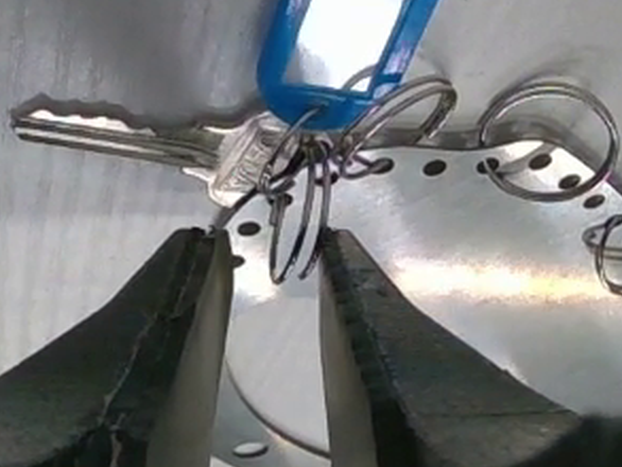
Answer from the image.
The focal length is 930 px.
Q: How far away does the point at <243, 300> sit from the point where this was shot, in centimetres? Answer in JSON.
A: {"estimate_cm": 17.2}
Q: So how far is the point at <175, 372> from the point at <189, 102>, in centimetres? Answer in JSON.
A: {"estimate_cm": 5.1}
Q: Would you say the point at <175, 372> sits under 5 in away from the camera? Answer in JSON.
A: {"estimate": true}
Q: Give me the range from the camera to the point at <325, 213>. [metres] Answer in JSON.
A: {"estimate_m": 0.154}
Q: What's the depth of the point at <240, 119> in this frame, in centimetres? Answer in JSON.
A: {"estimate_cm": 13.4}
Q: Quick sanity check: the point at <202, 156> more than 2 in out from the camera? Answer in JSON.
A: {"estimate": true}
